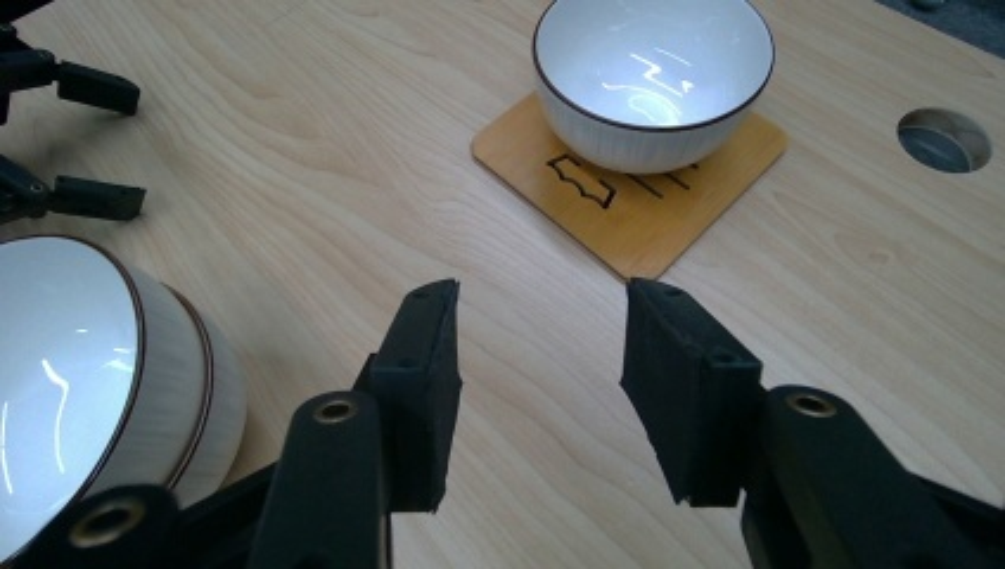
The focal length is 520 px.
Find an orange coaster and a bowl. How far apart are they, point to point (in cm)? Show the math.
Orange coaster: at (636, 219), depth ~ 28.5 cm
Bowl: at (655, 65), depth ~ 26.6 cm
Difference across the image ~ 7.8 cm
Depth difference = 28.5 - 26.6 = 1.9 cm
Distance = sqrt(difference across the image**2 + depth difference**2) = sqrt(7.8**2 + 1.9**2) = 8.0 cm
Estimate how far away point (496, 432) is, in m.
0.244
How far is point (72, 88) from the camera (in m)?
0.321
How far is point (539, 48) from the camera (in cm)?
25.5
